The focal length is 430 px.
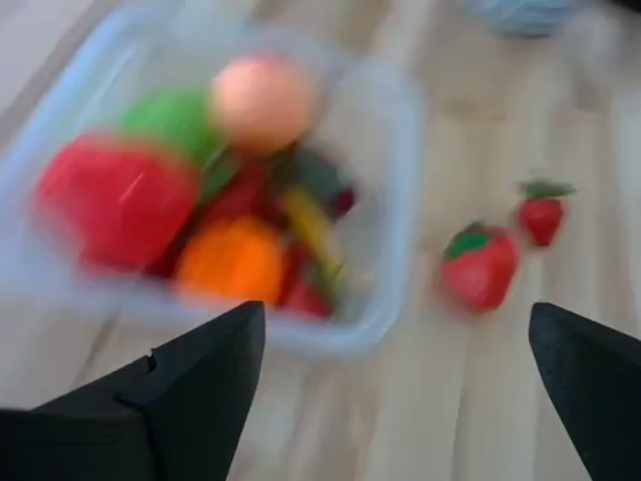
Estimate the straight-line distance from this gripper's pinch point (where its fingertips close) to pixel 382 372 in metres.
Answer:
0.141

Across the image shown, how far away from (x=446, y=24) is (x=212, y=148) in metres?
0.275

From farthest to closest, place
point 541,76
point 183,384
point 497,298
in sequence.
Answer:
point 541,76, point 497,298, point 183,384

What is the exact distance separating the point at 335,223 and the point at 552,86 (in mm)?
264

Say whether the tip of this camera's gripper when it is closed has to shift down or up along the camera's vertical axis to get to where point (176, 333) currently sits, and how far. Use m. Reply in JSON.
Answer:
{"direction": "down", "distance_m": 0.027}

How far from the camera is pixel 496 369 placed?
0.249m

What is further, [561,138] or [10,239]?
[561,138]

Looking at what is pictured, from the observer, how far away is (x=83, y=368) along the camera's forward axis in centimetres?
21.5

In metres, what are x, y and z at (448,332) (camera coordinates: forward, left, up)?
(0.254, -0.077, -0.055)

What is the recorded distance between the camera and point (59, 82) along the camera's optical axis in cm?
28.6

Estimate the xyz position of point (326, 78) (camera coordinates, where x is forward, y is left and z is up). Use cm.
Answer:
(33.1, -0.5, 12.3)

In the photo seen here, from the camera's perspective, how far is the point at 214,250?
0.696 ft

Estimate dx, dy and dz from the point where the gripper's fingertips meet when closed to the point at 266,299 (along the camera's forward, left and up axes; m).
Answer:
(0.106, 0.046, -0.008)

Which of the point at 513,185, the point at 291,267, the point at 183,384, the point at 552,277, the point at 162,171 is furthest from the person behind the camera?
the point at 513,185

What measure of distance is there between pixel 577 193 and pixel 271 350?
267 millimetres

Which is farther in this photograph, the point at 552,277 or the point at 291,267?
the point at 552,277

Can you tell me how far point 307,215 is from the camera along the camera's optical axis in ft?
0.831

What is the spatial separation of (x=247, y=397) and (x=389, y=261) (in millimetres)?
186

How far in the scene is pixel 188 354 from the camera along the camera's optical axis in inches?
3.05

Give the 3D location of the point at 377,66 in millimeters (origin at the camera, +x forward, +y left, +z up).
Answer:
(347, -46, 140)

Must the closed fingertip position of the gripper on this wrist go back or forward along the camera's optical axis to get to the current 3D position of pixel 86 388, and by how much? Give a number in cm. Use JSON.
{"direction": "back", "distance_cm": 4.1}

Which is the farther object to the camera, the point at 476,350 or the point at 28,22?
the point at 28,22

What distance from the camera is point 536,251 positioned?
0.962 feet

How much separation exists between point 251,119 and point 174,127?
38mm

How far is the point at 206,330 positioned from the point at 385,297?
18.2cm

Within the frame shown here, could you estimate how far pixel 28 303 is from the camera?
224 mm

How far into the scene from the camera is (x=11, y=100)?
27.4 centimetres
